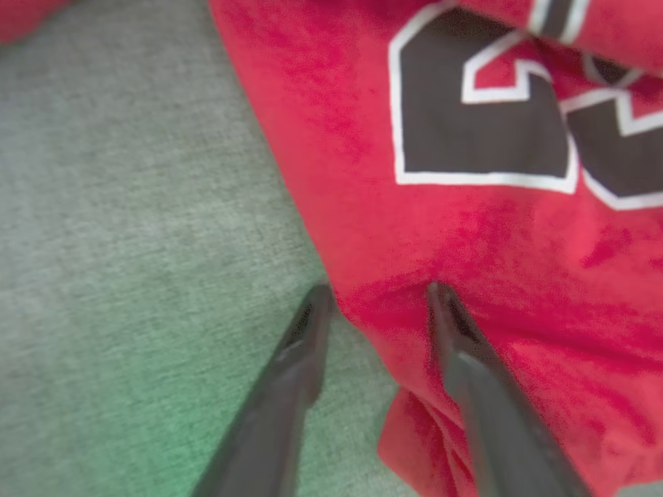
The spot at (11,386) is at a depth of 9.1cm.
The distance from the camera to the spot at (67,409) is 9.3cm.
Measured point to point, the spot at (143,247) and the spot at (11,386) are 4.5cm apart.
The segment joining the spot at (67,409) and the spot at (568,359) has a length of 13.0cm.
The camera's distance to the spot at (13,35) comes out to 8.2cm.
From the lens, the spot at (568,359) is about 9.4cm away.
